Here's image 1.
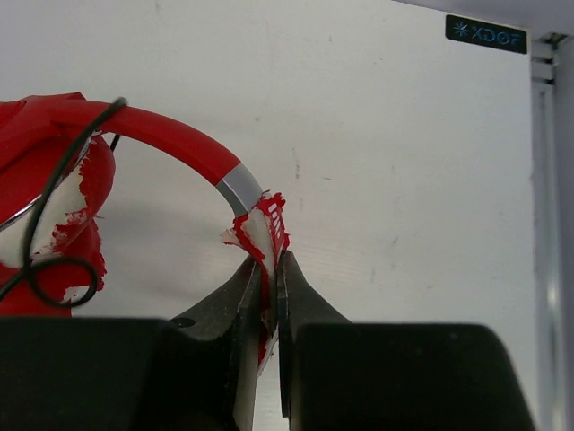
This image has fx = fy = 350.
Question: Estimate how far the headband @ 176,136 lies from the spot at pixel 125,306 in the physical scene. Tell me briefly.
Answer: That's roughly 25.7 cm.

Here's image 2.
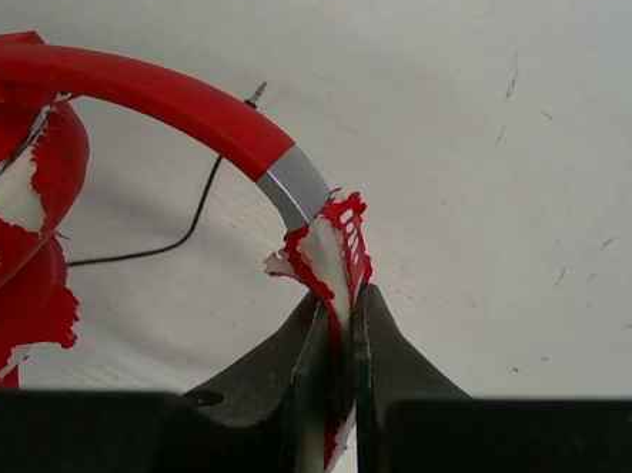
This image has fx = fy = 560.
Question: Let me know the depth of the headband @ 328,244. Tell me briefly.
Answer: The camera is 11.9 cm from the headband @ 328,244.

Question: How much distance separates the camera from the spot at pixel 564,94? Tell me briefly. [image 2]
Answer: Its depth is about 37.4 cm.

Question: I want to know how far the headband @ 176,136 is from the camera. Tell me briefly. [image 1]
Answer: The camera is 12.3 cm from the headband @ 176,136.

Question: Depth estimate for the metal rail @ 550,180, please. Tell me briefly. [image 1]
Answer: The depth is 43.2 cm.

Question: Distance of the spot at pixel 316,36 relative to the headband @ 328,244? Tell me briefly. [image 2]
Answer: Close to 26.7 cm.

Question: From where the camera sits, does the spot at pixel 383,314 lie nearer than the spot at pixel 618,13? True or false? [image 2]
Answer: true

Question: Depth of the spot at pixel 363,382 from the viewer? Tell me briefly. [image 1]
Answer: 3.1 cm.

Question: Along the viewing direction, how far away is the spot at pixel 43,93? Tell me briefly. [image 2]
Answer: Somewhere near 13.1 cm.

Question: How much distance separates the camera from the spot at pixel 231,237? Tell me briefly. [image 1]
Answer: That's 12.6 cm.

